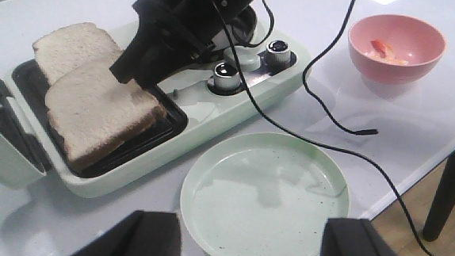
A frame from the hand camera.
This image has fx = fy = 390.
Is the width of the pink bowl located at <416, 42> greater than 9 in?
no
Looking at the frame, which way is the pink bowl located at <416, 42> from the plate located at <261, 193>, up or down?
up
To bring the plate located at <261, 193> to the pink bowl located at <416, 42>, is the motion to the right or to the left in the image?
right
